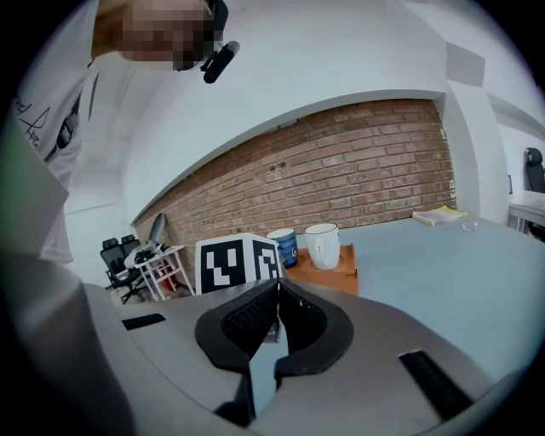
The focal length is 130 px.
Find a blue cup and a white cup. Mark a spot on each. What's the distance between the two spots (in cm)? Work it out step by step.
Blue cup: at (284, 237), depth ≈ 30.4 cm
White cup: at (322, 237), depth ≈ 25.1 cm
Offset across the image ≈ 7.3 cm
Depth offset = 30.4 − 25.1 = 5.3 cm
Distance = √(offset across the image² + depth offset²) = √(7.3² + 5.3²) = 9.0 cm
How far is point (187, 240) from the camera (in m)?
1.29
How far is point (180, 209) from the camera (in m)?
1.22
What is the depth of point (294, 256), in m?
0.32
